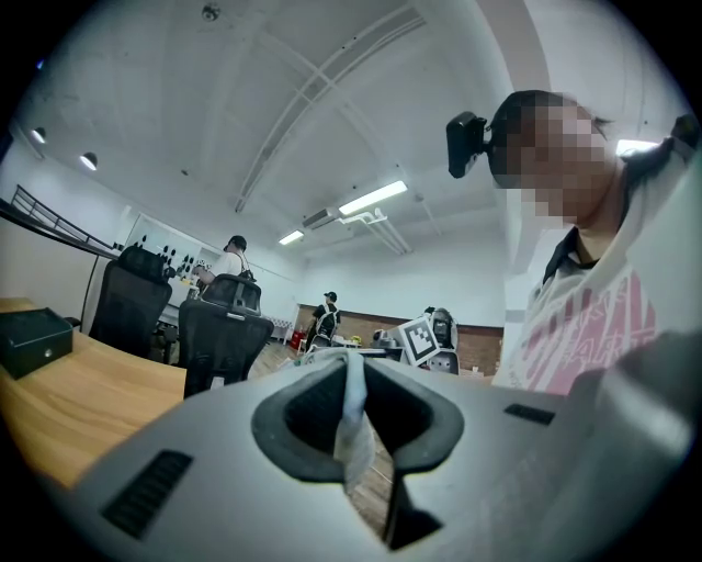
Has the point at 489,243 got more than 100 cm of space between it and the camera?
yes

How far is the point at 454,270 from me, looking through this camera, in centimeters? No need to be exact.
253 cm

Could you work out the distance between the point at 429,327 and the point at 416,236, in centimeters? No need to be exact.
335 cm

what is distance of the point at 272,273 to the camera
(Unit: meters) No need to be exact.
4.80 m

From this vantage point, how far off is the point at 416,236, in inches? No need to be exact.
127 in

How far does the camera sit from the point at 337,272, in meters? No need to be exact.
4.44 m

